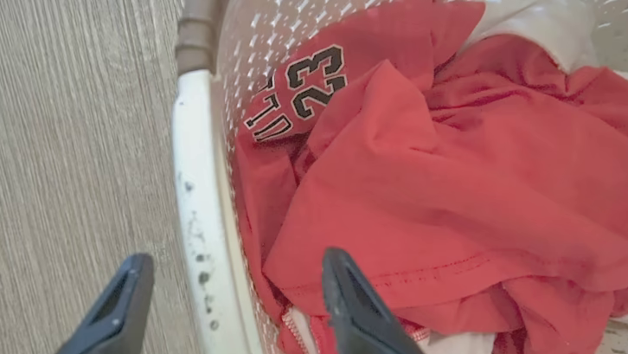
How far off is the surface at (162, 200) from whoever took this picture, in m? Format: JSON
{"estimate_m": 0.248}

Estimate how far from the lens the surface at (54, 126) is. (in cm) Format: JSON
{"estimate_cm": 23.6}

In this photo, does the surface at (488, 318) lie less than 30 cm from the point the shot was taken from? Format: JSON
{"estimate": true}

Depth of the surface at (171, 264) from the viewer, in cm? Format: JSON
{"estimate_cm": 24.7}

